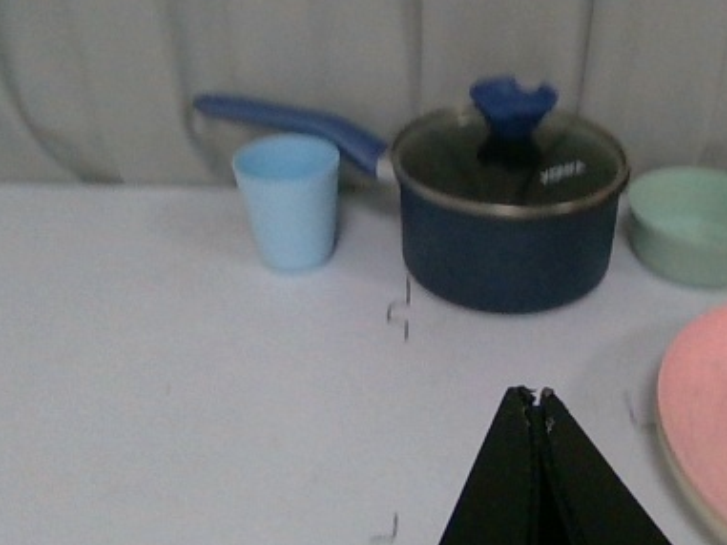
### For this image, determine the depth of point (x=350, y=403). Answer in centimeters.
46.9 centimeters

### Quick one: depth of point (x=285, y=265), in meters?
0.580 meters

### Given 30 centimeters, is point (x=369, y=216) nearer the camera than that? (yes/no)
no

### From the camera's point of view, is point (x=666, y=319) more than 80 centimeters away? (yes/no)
no

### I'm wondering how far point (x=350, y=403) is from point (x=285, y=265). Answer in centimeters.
14.8 centimeters

